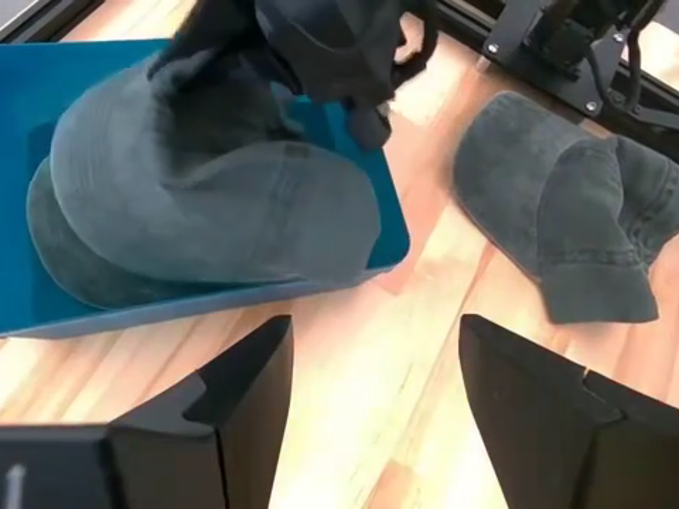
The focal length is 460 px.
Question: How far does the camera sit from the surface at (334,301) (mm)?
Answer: about 340 mm

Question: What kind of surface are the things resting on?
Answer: They are resting on a light wooden surface with visible grain.

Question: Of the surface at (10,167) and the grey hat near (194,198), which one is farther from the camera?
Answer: the surface at (10,167)

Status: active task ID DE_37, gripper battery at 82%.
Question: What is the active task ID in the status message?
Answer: The active task ID is DE_37.

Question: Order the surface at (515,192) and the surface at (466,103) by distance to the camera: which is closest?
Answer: the surface at (515,192)

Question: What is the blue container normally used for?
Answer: Holding or storing things

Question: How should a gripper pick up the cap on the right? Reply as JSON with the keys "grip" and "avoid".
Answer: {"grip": "pinch a fold of the fabric gently but firmly", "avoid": "crushing or bending the brim"}

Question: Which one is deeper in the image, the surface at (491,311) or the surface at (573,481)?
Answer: the surface at (491,311)

